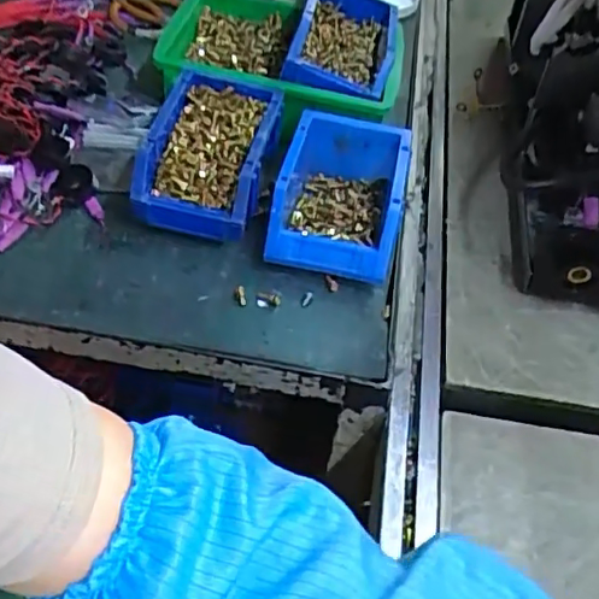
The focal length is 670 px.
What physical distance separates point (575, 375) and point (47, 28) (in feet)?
2.243

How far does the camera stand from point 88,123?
2.214 ft

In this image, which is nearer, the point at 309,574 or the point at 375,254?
the point at 309,574

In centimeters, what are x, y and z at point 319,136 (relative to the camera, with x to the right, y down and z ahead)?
(2.0, -15.6, 64.1)

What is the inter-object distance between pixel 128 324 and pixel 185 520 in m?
0.302

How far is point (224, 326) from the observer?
55.7cm

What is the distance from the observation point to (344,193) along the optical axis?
0.650 metres

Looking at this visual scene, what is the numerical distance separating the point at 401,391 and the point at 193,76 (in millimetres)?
356

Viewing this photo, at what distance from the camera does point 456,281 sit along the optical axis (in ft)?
2.107

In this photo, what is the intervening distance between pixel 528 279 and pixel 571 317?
0.053 m

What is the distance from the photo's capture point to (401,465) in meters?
0.513

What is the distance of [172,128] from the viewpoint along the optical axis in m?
0.613

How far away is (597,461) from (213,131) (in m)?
0.434

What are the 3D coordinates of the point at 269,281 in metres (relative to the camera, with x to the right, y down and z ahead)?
(-0.026, -0.016, 0.590)

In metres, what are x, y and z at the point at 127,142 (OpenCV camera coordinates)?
(-0.170, -0.155, 0.667)

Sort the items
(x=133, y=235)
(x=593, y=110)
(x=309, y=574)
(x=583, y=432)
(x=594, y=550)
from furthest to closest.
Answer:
(x=593, y=110) > (x=133, y=235) > (x=583, y=432) > (x=594, y=550) > (x=309, y=574)

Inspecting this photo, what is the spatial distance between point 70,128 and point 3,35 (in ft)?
0.596

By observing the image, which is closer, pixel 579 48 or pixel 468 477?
pixel 468 477

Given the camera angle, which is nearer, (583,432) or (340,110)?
(583,432)

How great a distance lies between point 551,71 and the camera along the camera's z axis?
2.303 feet

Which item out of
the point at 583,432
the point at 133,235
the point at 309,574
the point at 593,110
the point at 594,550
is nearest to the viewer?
the point at 309,574

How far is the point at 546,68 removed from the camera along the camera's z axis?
2.275 feet

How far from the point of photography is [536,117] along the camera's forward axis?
75.5cm
